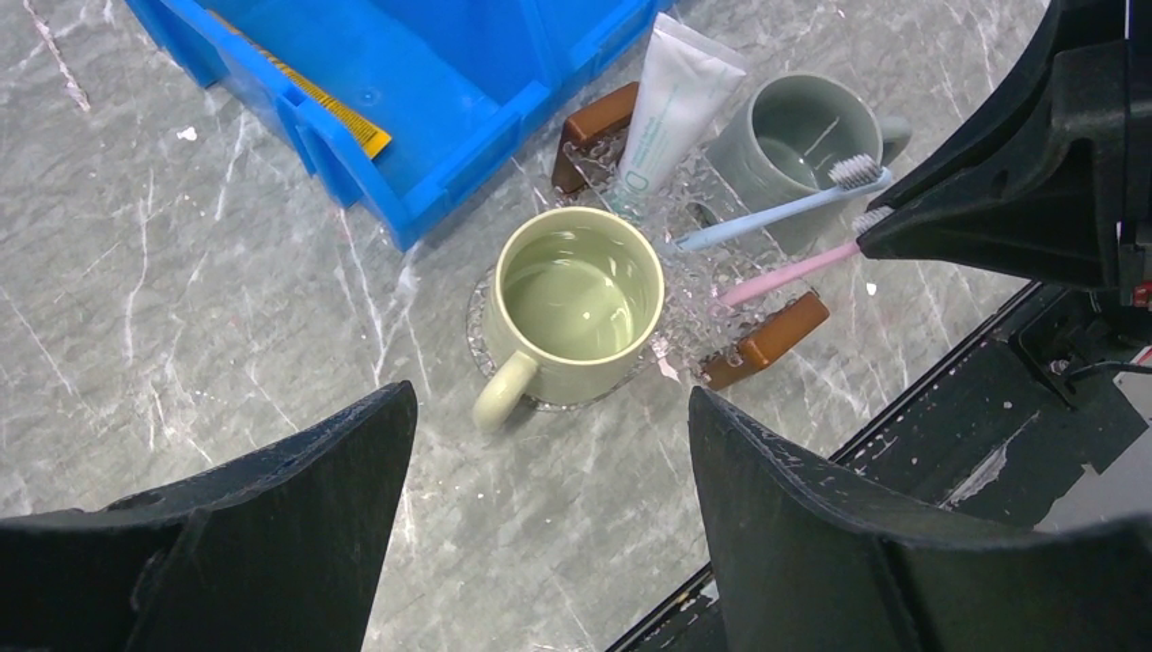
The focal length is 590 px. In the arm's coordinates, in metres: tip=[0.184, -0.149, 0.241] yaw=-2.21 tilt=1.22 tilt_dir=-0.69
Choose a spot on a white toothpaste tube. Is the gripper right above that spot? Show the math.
White toothpaste tube: pixel (693, 74)
Where the gripper would land: (504, 475)
Gap right in the image ≈ 0.073 m
Gap up in the image ≈ 0.179 m
Image right, in the arm's axes = (cos(yaw), sin(yaw)) = (cos(-2.21), sin(-2.21)) = (-0.597, -0.803)
Image up, in the arm's axes = (-sin(yaw), cos(yaw)) = (0.803, -0.597)
Move = gap right · image right + gap up · image up = 0.073 · (-0.597, -0.803) + 0.179 · (0.803, -0.597) = (0.100, -0.165) m
New position = tip + move = (0.184, -0.149) + (0.100, -0.165) = (0.284, -0.314) m
Distance to move = √(0.100² + (-0.165)²) = 0.193 m
Lined up (within 0.02 m)? 0.193 ≥ 0.02, so no
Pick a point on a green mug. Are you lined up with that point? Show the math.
Green mug: pixel (573, 306)
Where the gripper would land: (504, 475)
Gap right in the image ≈ 0.040 m
Gap up in the image ≈ 0.112 m
Image right, in the arm's axes = (cos(yaw), sin(yaw)) = (cos(-2.21), sin(-2.21)) = (-0.597, -0.803)
Image up, in the arm's axes = (-sin(yaw), cos(yaw)) = (0.803, -0.597)
Move = gap right · image right + gap up · image up = 0.040 · (-0.597, -0.803) + 0.112 · (0.803, -0.597) = (0.066, -0.099) m
New position = tip + move = (0.184, -0.149) + (0.066, -0.099) = (0.250, -0.248) m
Distance to move = √(0.066² + (-0.099)²) = 0.119 m
Lined up (within 0.02 m)? 0.119 ≥ 0.02, so no
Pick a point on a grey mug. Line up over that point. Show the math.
Grey mug: pixel (806, 122)
Where the gripper would land: (504, 475)
Gap right in the image ≈ 0.199 m
Gap up in the image ≈ 0.248 m
Image right, in the arm's axes = (cos(yaw), sin(yaw)) = (cos(-2.21), sin(-2.21)) = (-0.597, -0.803)
Image up, in the arm's axes = (-sin(yaw), cos(yaw)) = (0.803, -0.597)
Move = gap right · image right + gap up · image up = 0.199 · (-0.597, -0.803) + 0.248 · (0.803, -0.597) = (0.080, -0.308) m
New position = tip + move = (0.184, -0.149) + (0.080, -0.308) = (0.264, -0.457) m
Distance to move = √(0.080² + (-0.308)²) = 0.318 m
Lined up to begin with (within 0.02 m)? 0.318 ≥ 0.02, so no
